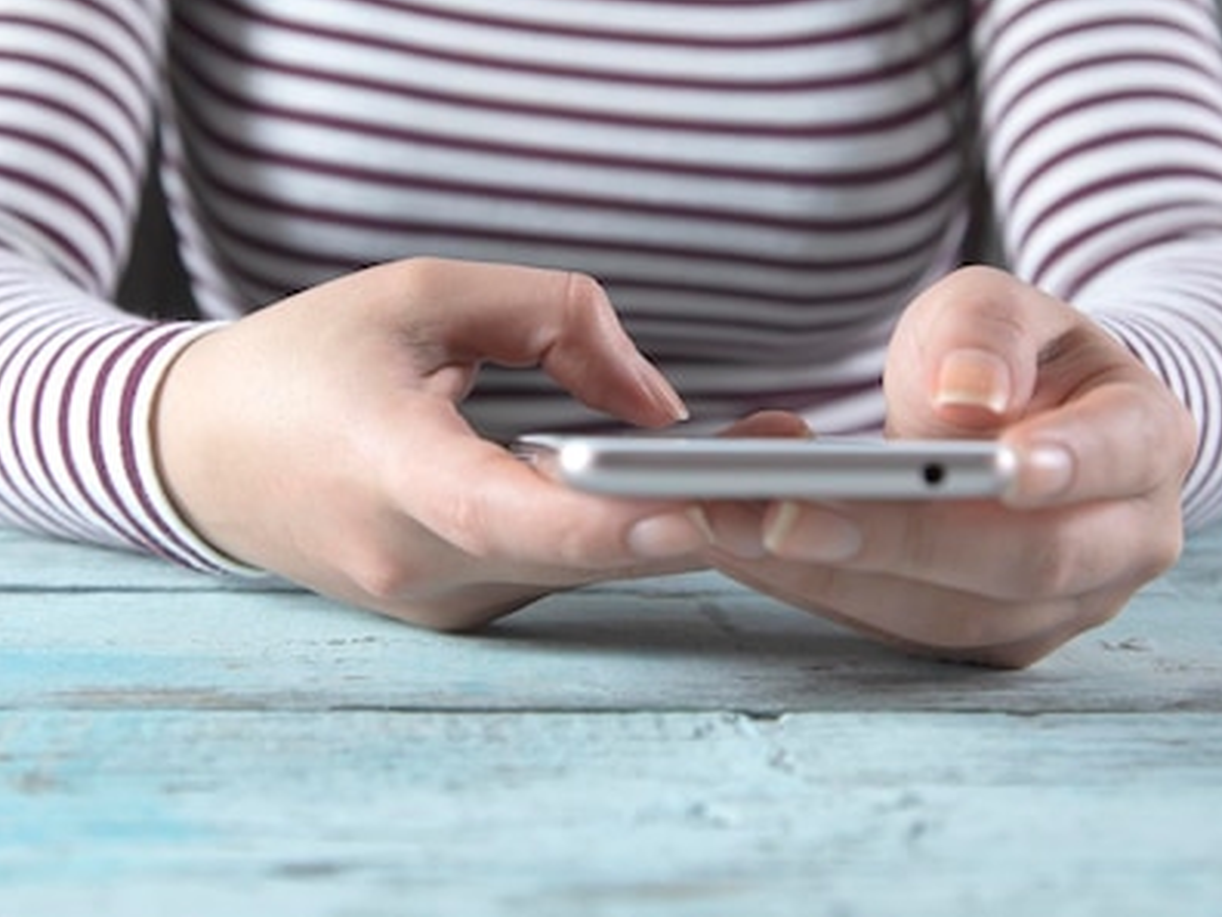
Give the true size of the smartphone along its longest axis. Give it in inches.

5.5

